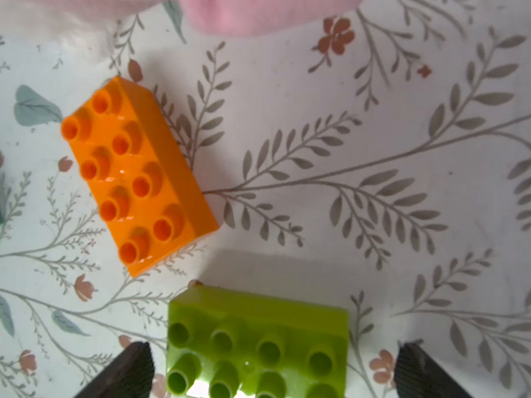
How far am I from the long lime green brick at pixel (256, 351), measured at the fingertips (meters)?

0.008 metres

